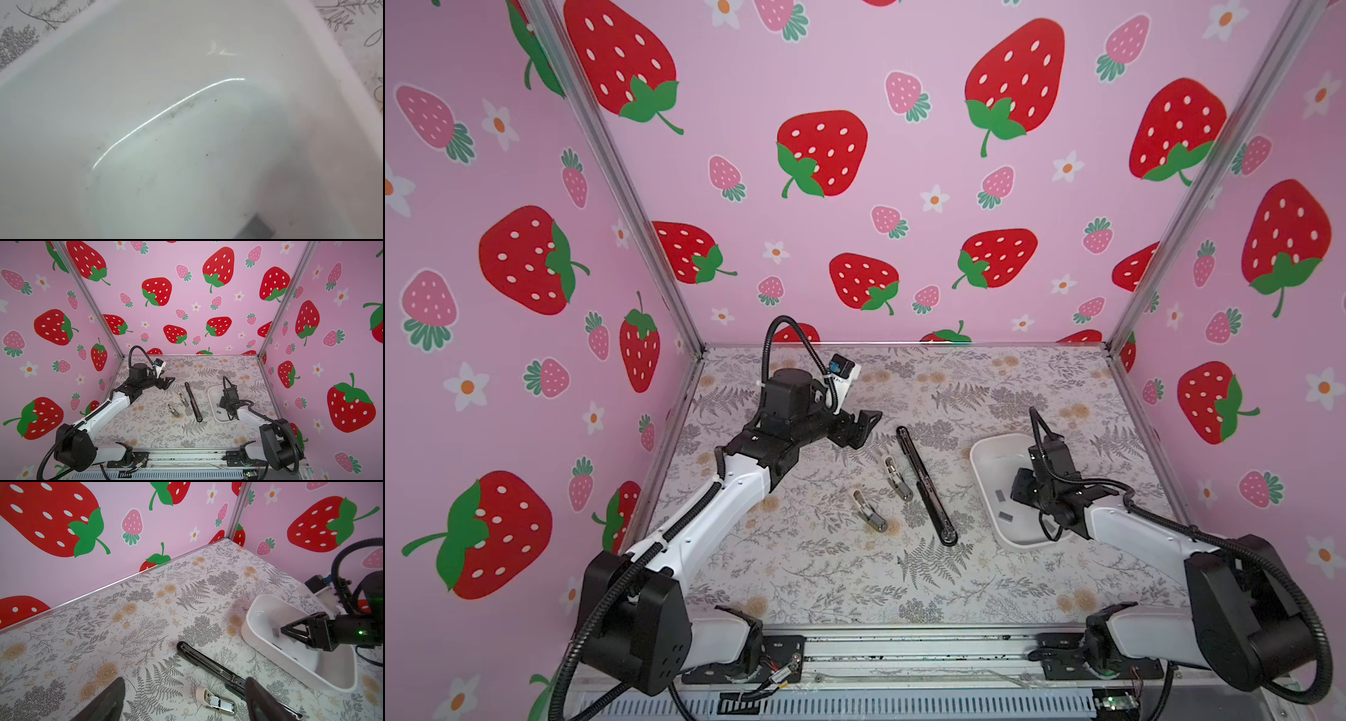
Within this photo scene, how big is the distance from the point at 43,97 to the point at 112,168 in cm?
5.5

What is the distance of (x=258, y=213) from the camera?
0.118m

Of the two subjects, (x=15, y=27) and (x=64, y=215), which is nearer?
(x=64, y=215)

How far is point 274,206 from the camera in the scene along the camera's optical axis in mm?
115

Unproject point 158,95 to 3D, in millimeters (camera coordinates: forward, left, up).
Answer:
(140, 16, 12)

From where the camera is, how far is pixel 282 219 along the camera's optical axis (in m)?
0.111

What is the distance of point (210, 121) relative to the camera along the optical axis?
5.46 inches

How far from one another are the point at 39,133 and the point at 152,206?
0.209 ft

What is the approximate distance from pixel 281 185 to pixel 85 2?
7.39 inches

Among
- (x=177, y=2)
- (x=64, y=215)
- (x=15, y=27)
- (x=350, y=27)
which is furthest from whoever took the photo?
(x=15, y=27)

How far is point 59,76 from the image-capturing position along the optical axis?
114mm

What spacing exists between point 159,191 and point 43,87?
0.071 meters

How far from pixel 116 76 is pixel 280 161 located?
0.285 feet

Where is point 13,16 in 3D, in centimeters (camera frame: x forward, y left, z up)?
(23.6, 13.6, 7.6)

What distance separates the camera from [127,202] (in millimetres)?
151

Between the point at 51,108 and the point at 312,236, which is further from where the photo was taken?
the point at 51,108

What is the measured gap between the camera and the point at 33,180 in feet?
0.452

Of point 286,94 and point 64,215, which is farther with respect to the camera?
point 64,215

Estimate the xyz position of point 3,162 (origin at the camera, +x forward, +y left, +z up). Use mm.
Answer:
(129, 81, -19)

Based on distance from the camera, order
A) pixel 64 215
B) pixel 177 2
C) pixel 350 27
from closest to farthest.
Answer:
1. pixel 177 2
2. pixel 350 27
3. pixel 64 215

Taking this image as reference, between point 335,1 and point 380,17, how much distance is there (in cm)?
2.6

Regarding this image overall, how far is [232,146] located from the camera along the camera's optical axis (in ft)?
0.428

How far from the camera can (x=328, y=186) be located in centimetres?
10.3
